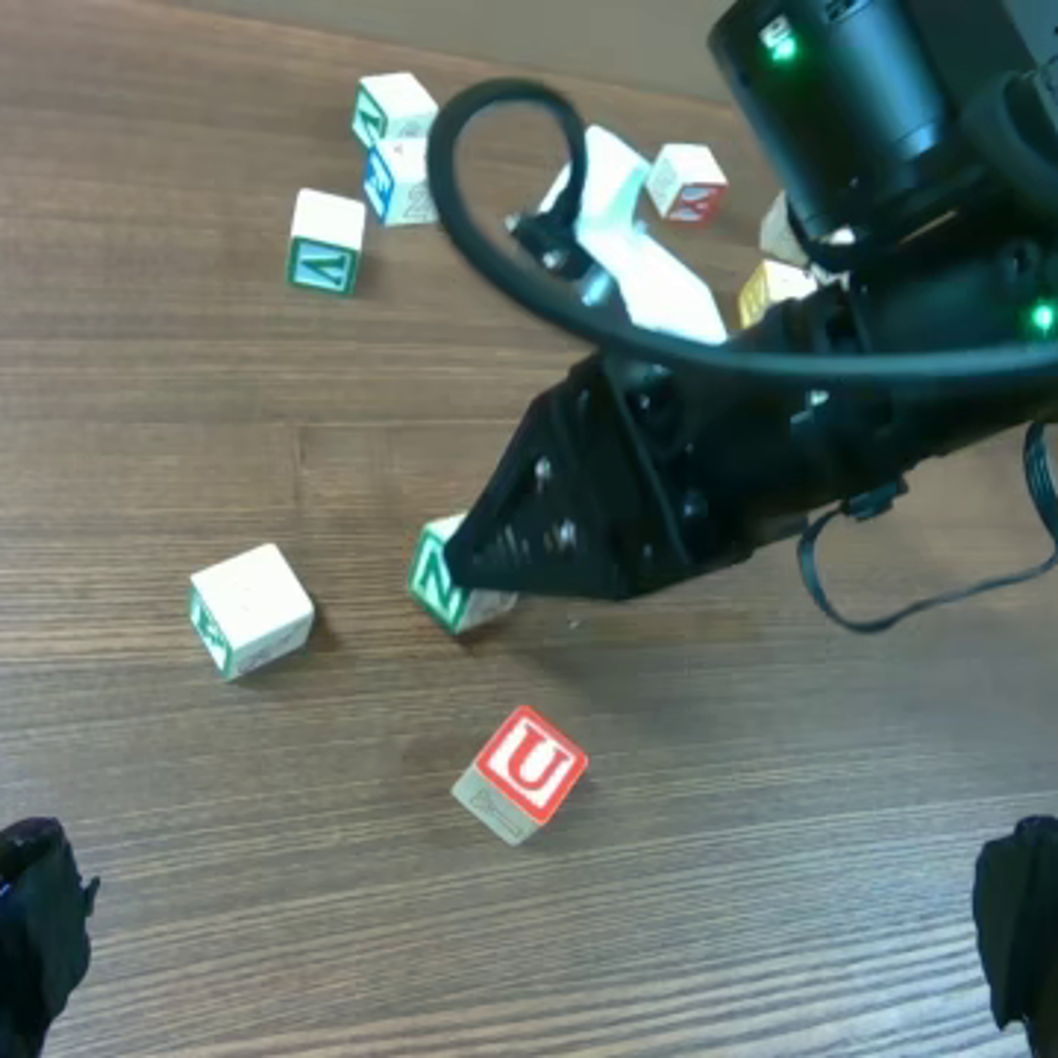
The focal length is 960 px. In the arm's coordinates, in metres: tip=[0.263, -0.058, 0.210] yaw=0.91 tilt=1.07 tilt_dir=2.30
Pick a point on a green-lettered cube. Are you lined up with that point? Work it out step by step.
Green-lettered cube: pixel (462, 606)
Spot straight below the gripper: (301, 1055)
Gap right in the image ≈ 0.035 m
Gap up in the image ≈ 0.144 m
Image right, in the arm's axes = (cos(yaw), sin(yaw)) = (cos(0.91), sin(0.91)) = (0.614, 0.790)
Image up, in the arm's axes = (-sin(yaw), cos(yaw)) = (-0.790, 0.614)
Move = gap right × image right + gap up × image up = 0.035 × (0.614, 0.790) + 0.144 × (-0.790, 0.614) = (-0.092, 0.116) m
New position = tip + move = (0.263, -0.058) + (-0.092, 0.116) = (0.171, 0.058) m
Length of the move = √((-0.092)² + 0.116²) = 0.148 m
Lined up (within 0.02 m)? 0.148 ≥ 0.02, so no
